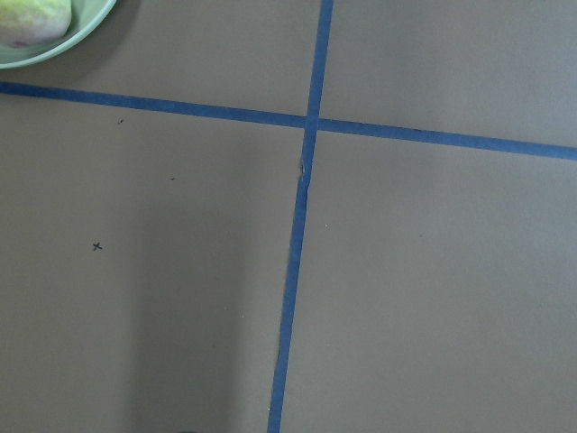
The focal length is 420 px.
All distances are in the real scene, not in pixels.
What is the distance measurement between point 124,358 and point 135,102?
0.22 m

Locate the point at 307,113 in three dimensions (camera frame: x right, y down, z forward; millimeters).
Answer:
(15, -85, 350)

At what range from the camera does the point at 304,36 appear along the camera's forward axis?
349 millimetres

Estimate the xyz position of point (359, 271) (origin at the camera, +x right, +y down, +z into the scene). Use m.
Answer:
(0.058, 0.047, 0.349)

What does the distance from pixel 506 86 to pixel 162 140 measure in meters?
0.29

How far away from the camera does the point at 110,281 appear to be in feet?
1.15

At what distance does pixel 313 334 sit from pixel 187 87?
232mm

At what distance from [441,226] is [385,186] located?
5.8cm

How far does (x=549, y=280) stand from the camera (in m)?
0.35

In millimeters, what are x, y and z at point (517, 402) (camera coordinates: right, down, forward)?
(190, 157, 347)

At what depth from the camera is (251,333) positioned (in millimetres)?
350

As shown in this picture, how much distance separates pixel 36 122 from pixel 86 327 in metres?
0.18

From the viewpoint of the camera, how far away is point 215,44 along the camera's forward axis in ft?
1.15

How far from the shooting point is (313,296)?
34.9 cm

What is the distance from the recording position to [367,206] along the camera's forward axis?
1.144ft

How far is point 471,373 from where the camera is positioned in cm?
34.8

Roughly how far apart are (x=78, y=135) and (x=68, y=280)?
0.401ft

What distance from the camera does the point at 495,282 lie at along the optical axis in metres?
0.35
